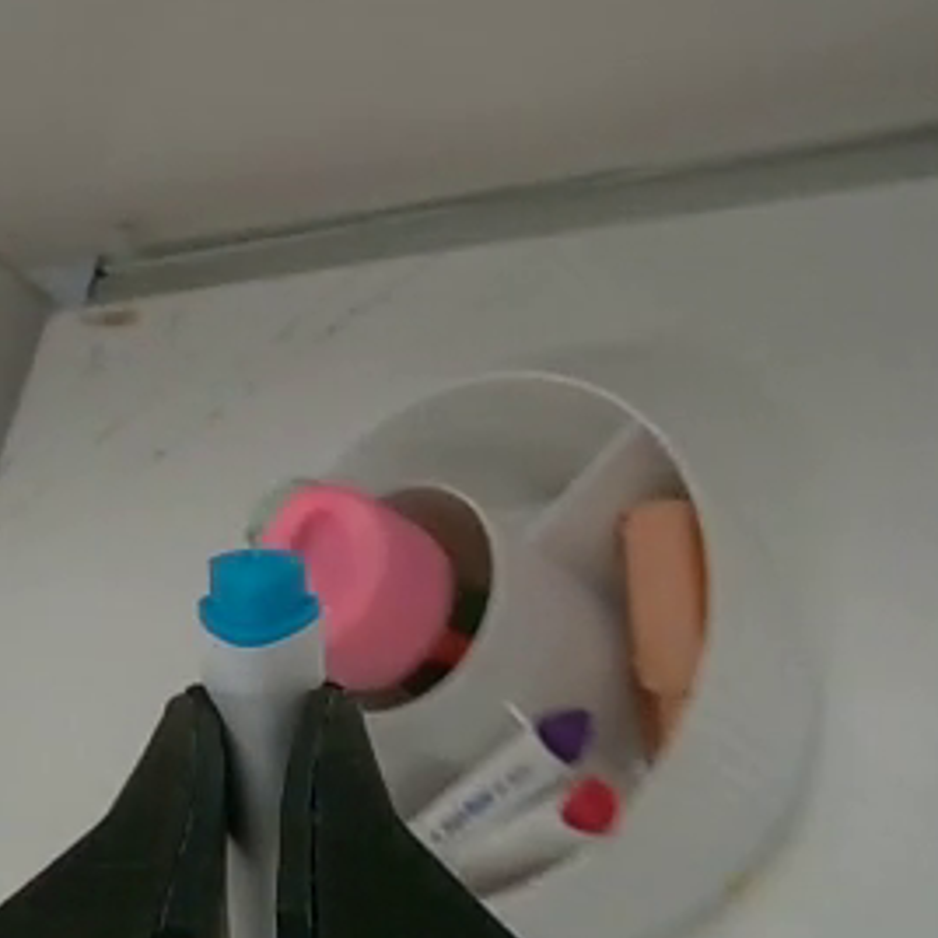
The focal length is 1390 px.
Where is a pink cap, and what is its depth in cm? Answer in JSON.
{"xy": [376, 568], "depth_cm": 31.4}
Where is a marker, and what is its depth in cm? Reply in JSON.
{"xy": [533, 764], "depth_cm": 31.5}
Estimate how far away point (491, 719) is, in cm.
34.2
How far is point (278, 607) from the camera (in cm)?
12.9
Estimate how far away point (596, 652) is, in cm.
34.9
